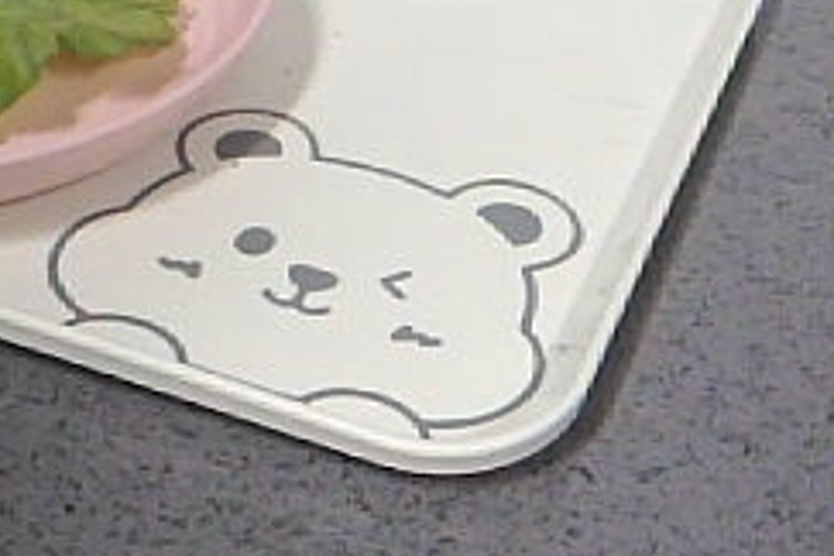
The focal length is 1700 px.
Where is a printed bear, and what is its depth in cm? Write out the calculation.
Pixel: (358, 290)
Opposite edges: (117, 209), (533, 328)
Span in pixels = √((533 - 117)² + (328 - 209)²) = 433 px
Actual span ≈ 10.4 cm
Depth = focal length · actual span / span in pixels = 1700 · 10.4 / 433 = 40.8 cm
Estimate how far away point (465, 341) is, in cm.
38.5
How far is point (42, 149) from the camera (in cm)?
38.5
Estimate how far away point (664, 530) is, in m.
0.347
